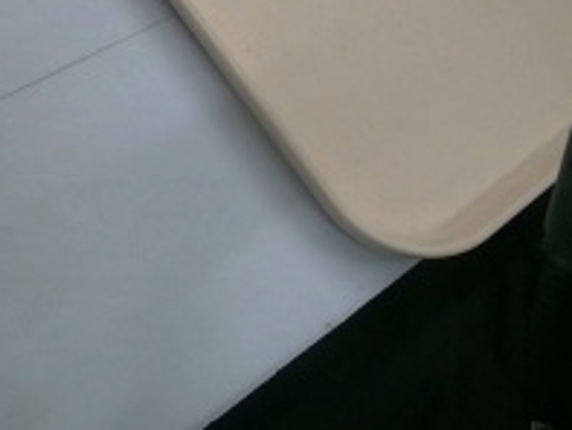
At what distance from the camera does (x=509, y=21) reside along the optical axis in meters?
0.237

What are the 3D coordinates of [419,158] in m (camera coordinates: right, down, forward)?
(0.042, -0.018, 0.207)

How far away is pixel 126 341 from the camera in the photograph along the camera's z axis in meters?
0.163

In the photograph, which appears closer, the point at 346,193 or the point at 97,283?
the point at 97,283

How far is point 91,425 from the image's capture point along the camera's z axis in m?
0.154

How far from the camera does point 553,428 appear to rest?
24.3 cm

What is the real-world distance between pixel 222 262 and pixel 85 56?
2.95 inches

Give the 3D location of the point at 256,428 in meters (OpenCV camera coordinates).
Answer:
(-0.009, 0.059, 0.179)

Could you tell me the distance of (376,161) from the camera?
0.201 meters

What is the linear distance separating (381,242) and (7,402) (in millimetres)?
107

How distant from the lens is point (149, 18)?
19.4 cm

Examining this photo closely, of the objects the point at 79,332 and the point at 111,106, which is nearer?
the point at 79,332

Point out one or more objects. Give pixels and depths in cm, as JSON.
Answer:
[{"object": "beige tray", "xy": [407, 13], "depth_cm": 22.4}]

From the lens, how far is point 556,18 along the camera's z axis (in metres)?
0.244

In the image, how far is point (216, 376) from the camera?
0.168 meters

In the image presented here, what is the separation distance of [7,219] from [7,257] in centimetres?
1.0

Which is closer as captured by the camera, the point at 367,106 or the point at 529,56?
the point at 367,106
